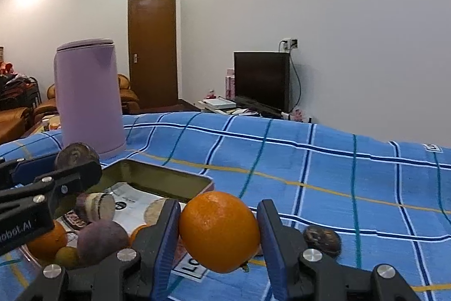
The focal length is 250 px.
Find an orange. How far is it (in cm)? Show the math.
Location: (219, 232)
Endpoints: (190, 254), (247, 206)
Apparent size = √((247 - 190)² + (254 - 206)²) = 75 px
Real size ≈ 3.4 cm
Distance = focal length × real size / apparent size = 250 × 3.4 / 75 = 11.3 cm
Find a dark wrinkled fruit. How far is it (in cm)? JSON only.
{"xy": [322, 239], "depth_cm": 20.7}
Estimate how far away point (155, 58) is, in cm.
424.9
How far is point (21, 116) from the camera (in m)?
2.551
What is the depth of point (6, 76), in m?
2.831
